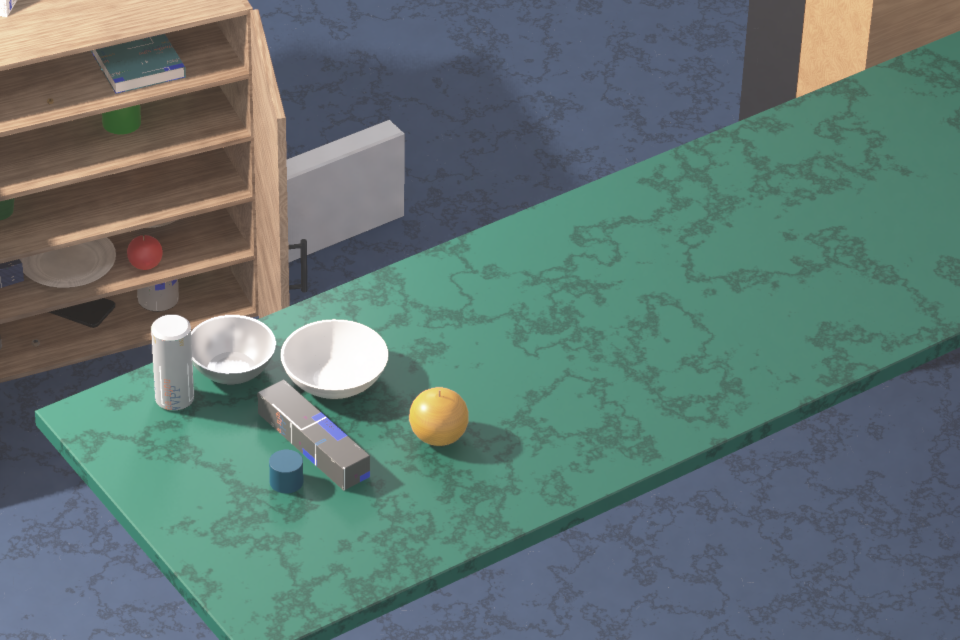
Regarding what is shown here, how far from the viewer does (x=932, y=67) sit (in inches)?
208.33

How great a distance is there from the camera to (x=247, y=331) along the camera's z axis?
473.3 centimetres

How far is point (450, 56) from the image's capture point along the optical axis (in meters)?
6.75

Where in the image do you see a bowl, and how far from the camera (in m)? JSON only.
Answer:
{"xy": [334, 358], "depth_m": 4.729}

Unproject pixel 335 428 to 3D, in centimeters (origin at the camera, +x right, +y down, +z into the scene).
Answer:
(-19.4, 14.6, 456.8)

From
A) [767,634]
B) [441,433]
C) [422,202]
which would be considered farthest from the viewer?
[422,202]

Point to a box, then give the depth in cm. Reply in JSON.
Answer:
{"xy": [314, 435], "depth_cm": 455.6}

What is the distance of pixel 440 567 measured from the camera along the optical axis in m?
4.43

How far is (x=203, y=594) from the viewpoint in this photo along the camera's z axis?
4.38m

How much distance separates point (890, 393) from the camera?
6014 mm

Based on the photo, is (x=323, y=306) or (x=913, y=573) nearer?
(x=323, y=306)

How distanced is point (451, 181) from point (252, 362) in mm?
1779

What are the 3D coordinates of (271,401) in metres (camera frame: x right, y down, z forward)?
(-0.282, 0.110, 4.606)

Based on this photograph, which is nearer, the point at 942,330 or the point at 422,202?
the point at 942,330

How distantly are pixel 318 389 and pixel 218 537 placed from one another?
0.911 feet

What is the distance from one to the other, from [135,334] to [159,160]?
399mm

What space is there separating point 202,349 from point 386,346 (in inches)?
10.16

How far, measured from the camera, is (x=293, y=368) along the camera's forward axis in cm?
468.9

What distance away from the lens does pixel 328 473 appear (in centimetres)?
454.8
